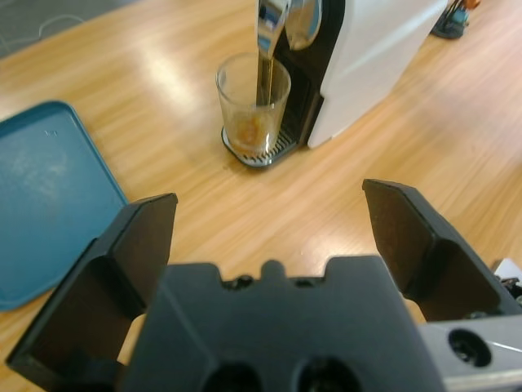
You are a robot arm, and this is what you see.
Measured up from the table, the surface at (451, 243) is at 22.0 cm.
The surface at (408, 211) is 20.9 cm above the table.
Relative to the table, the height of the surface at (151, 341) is 23.2 cm.
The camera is 28.4 cm above the table.
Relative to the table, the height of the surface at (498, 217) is 0.0 cm.
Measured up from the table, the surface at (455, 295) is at 21.5 cm.
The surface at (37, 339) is 22.0 cm above the table.
